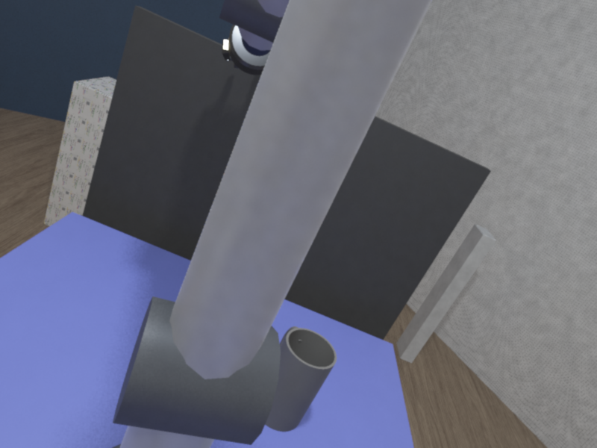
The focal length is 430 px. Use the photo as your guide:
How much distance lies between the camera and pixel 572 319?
2304 mm

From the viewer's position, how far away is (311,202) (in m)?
0.234

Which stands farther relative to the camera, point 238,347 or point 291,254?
point 238,347

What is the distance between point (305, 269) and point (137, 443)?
1.830 ft

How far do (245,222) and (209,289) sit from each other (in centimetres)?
5.0

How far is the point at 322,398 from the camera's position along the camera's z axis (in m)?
0.616

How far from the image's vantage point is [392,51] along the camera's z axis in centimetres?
20.8

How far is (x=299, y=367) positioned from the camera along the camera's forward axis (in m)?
0.497

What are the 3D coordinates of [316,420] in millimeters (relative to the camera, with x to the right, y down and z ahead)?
(23, 260, 576)

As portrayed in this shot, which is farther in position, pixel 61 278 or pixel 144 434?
pixel 61 278

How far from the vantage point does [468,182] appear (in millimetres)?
761

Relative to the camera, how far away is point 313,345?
55.8cm

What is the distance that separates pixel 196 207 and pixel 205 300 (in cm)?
57.9

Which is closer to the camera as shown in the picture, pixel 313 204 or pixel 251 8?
pixel 313 204

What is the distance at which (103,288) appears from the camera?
2.049 feet

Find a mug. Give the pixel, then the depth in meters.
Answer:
(299, 376), 0.500 meters

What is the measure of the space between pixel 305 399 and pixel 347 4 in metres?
0.447

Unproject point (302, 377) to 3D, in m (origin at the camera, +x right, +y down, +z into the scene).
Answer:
(0.005, 0.176, 0.500)
